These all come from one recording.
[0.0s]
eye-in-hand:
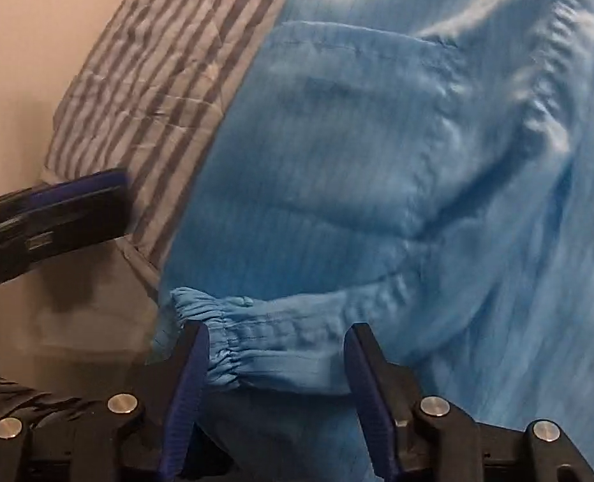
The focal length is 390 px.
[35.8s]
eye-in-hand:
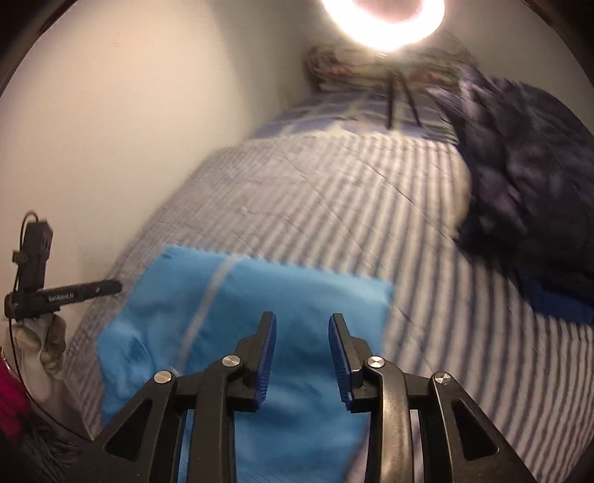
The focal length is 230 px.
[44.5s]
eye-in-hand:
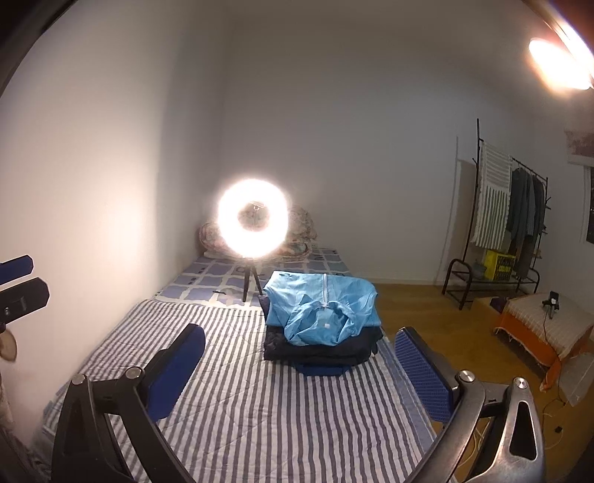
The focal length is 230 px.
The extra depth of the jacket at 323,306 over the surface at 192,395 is 16.0 cm.
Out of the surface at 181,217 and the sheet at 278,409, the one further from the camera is the surface at 181,217.
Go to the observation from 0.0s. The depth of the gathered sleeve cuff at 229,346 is 14.0 cm.
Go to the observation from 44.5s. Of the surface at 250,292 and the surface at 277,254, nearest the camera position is the surface at 250,292.
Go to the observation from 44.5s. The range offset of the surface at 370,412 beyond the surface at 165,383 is 34.0 cm.
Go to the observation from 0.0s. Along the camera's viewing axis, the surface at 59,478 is 5.9 cm out.
